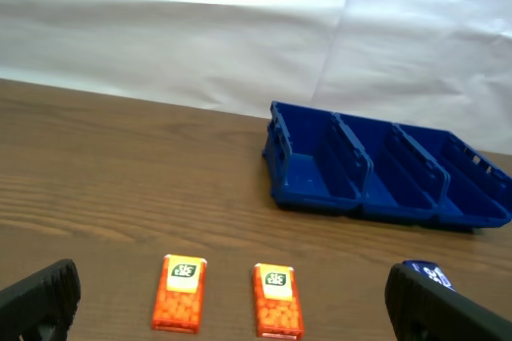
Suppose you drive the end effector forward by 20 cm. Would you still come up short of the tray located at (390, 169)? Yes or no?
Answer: yes
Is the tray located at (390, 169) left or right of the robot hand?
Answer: right
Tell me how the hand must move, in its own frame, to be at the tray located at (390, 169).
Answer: 22.2 cm to the right, then 14.3 cm down, then 36.4 cm forward
